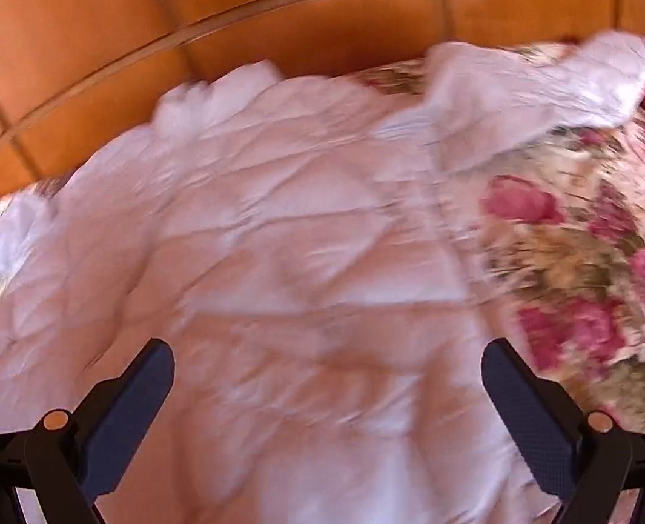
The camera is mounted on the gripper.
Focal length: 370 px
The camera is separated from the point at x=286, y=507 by 146 millimetres.
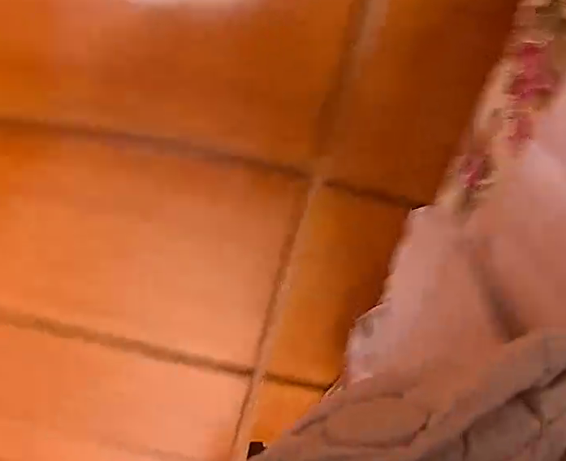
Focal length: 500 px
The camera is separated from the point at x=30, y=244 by 661 millimetres.
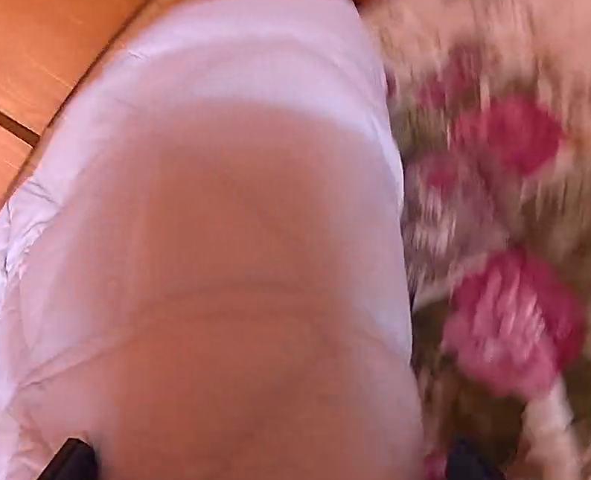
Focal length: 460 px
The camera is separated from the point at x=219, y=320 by 107 millimetres.
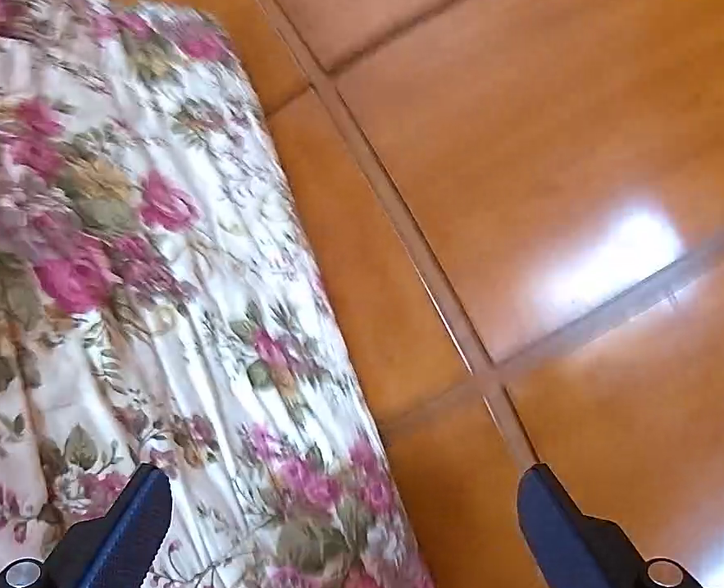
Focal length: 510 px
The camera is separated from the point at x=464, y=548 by 444 millimetres.
